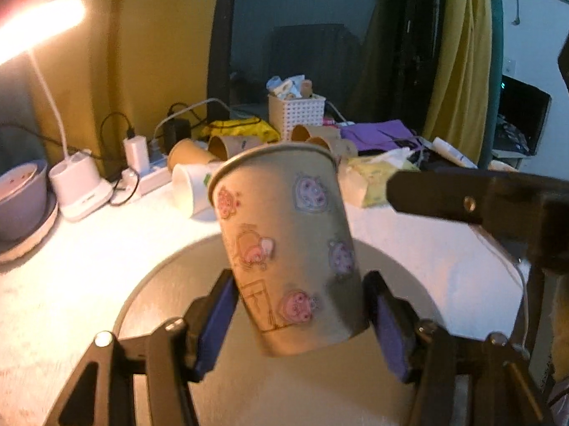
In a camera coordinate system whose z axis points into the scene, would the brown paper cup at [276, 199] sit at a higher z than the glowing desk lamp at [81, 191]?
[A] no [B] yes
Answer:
A
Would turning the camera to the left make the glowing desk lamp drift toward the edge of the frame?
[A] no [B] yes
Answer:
A
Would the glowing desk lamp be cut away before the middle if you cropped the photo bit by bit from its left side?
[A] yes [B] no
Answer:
A
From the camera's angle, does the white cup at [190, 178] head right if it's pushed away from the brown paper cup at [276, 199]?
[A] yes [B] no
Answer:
B
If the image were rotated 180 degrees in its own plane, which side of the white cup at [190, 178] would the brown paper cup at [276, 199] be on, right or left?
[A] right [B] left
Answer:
B
